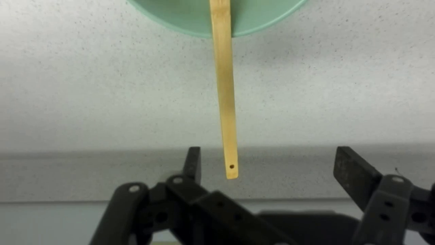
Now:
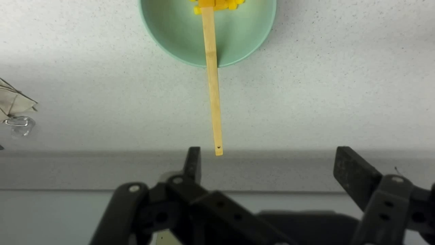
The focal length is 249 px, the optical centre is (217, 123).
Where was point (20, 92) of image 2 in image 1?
out of view
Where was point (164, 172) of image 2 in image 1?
[153, 176]
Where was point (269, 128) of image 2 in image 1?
[288, 121]
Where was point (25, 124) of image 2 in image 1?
out of view
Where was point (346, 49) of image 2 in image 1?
[427, 6]
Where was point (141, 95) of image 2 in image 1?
[113, 82]
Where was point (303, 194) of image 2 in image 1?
[327, 200]
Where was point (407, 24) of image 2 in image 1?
out of view
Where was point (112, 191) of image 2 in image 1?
[88, 201]
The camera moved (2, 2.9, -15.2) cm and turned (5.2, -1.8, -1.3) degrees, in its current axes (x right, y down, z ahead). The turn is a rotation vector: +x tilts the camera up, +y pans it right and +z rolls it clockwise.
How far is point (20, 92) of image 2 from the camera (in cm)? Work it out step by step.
Match in image 1: out of view, so can't triangulate
Depth by eye ≈ 56.2 cm
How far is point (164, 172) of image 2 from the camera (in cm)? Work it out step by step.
Match in image 1: (153, 176)
Lens distortion: small
Without the rotation = (153, 176) rotated by (-5.2, 1.8, 1.3) degrees = (158, 198)
Disparity in y = 198 - 172 = 26 px
Pixels from centre = 198 - 123 = 75 px
Depth = (focal length · move down - pixels from centre · move ahead) / disparity = (249 · 2.9 - 75 · (-15.2)) / 26 = (722.1 - (-1140)) / 26 = 1862.1 / 26 = 71.6 cm
